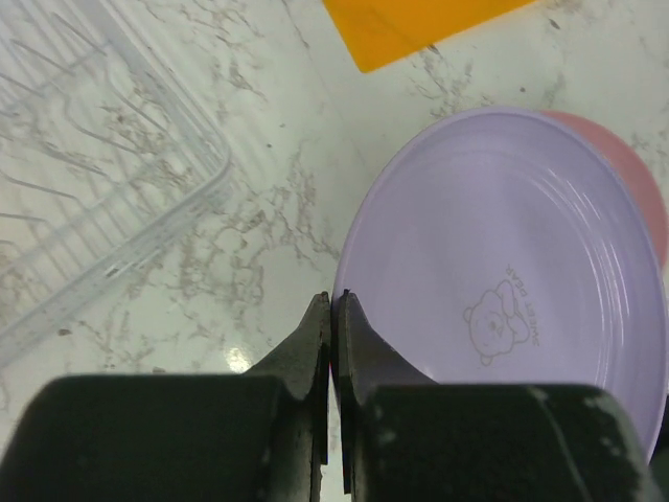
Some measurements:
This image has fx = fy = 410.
[INFO] camera range to the spot at pixel (x=331, y=458): 10.2 cm
[INFO] the spot at pixel (x=361, y=194) range from camera: 37.0 cm
[INFO] Distance (the spot at pixel (x=121, y=68), the spot at pixel (x=118, y=104)): 3.5 cm
